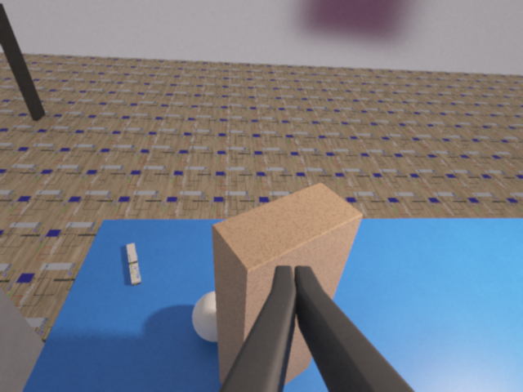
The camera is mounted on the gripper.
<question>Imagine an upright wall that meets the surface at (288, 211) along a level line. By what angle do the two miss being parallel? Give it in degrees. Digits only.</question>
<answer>90</answer>
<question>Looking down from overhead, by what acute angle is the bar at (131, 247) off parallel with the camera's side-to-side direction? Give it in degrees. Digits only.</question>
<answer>66</answer>
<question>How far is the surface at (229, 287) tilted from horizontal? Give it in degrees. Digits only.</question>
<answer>90</answer>
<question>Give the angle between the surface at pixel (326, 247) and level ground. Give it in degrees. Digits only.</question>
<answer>90</answer>
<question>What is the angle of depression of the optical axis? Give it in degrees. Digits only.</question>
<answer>39</answer>
